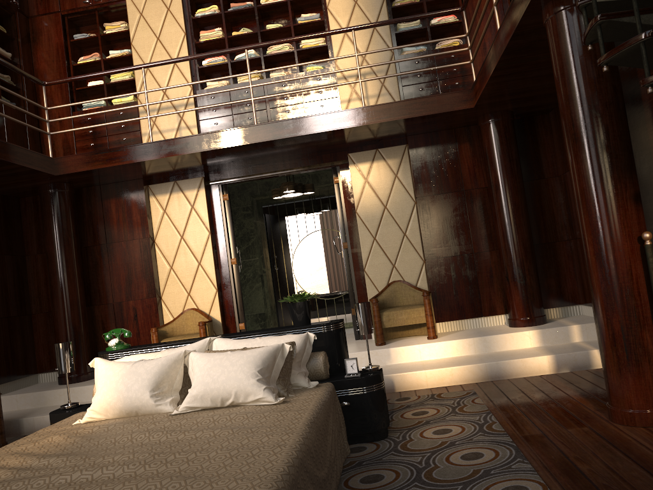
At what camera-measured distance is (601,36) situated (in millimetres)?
2339

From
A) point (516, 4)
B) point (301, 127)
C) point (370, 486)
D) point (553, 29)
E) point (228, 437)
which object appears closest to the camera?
point (228, 437)

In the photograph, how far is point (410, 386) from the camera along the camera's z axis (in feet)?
14.1

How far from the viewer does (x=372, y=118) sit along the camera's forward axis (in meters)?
4.90

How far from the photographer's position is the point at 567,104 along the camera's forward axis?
2942 mm

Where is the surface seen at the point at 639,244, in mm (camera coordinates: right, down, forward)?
(1547, -5, 2798)

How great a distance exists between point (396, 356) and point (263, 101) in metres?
2.93

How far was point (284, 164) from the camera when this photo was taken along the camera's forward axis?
5.85m

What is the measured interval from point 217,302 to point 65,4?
143 inches

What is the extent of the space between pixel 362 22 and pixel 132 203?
2.97m

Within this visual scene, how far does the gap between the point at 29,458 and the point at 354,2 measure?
504cm

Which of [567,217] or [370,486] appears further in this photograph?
[567,217]

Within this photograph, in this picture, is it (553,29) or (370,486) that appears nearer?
(370,486)

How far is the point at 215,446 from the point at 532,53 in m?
3.13

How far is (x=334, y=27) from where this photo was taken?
5741 mm

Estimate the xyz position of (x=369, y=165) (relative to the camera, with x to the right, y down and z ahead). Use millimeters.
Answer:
(428, -790, 5628)

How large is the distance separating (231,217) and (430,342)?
96.9 inches

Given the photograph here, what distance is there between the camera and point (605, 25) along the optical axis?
2363 mm

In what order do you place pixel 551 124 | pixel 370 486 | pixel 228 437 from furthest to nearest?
pixel 551 124, pixel 370 486, pixel 228 437

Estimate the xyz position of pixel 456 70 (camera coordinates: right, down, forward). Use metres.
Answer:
(1.30, -1.74, 5.65)

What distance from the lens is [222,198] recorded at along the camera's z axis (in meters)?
5.93

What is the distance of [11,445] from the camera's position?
252 centimetres

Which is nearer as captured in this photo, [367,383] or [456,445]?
[456,445]
